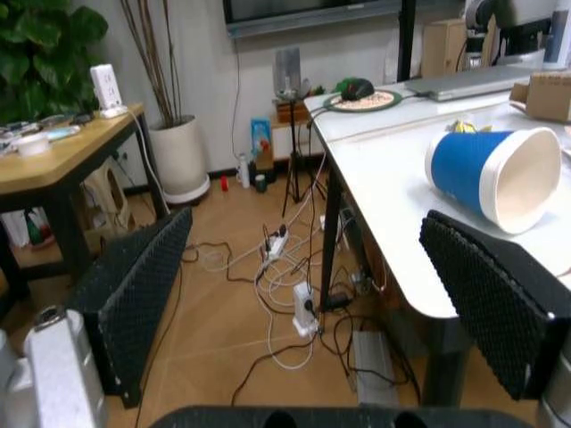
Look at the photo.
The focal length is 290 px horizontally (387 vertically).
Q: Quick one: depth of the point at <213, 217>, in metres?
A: 2.21 metres
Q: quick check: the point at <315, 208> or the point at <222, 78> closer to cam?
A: the point at <315, 208>
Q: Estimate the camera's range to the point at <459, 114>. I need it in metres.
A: 0.62 metres
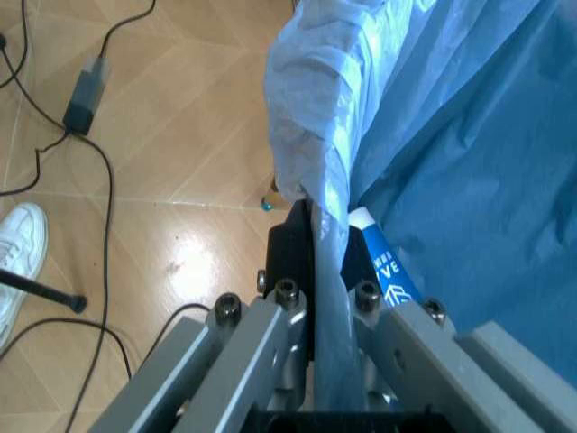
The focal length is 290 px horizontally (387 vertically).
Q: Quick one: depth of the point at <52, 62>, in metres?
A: 0.81 metres
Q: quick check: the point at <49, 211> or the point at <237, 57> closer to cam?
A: the point at <49, 211>
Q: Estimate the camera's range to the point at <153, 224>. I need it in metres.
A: 0.80 metres
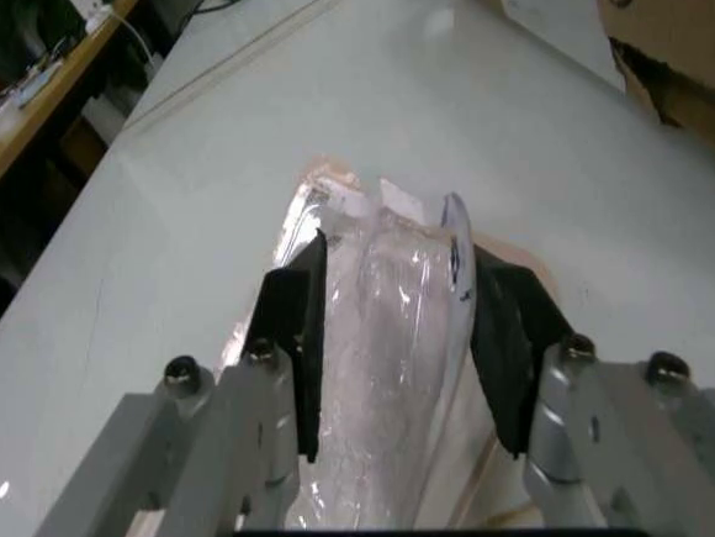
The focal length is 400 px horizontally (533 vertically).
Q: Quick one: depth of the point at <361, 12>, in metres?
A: 0.30 metres
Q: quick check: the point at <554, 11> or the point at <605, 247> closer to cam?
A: the point at <605, 247>
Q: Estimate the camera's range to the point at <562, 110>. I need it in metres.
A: 0.16 metres
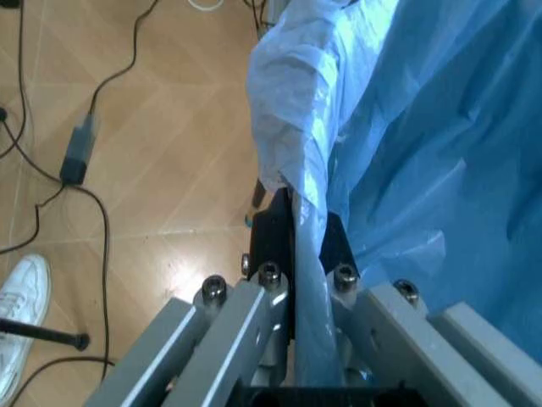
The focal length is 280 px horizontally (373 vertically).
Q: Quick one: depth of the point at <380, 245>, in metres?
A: 0.24 metres
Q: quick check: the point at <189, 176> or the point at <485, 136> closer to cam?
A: the point at <485, 136>
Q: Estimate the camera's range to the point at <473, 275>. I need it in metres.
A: 0.21 metres
